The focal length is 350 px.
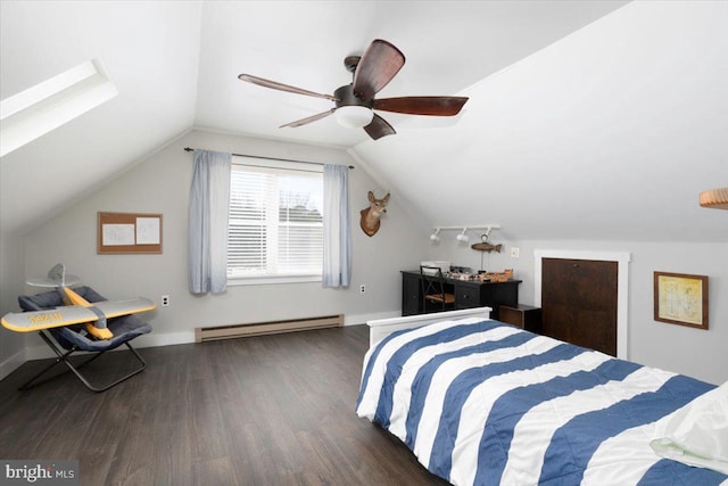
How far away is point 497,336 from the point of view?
7.55ft

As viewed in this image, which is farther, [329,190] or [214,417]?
[329,190]

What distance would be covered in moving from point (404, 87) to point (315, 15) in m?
1.00

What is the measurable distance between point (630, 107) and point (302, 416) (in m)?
2.90

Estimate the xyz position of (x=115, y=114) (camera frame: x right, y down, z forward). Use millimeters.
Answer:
(-1732, -896, 2408)

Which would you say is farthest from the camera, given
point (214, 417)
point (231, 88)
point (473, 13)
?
point (231, 88)

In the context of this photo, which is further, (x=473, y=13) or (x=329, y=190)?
(x=329, y=190)

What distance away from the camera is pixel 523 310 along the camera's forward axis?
12.3 feet

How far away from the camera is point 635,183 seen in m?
2.55

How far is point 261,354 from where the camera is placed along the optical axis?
3662 mm

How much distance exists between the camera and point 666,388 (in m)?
1.57

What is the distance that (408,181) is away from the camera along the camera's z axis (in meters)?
4.49

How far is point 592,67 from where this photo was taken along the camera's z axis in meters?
2.02

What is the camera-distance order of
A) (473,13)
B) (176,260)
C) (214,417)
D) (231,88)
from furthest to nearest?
(176,260), (231,88), (214,417), (473,13)

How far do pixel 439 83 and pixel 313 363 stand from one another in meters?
2.75

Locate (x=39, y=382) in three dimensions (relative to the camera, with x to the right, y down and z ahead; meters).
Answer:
(-2.66, 1.14, 2.83)

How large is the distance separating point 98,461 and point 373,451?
5.01 ft

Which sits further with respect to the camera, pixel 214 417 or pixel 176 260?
pixel 176 260

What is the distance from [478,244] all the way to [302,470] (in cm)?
352

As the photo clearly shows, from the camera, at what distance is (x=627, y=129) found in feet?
7.26

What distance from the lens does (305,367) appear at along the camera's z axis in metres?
3.33

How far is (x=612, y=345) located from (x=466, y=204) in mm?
2017

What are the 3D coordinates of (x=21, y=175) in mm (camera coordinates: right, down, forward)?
(-2206, -432, 2223)
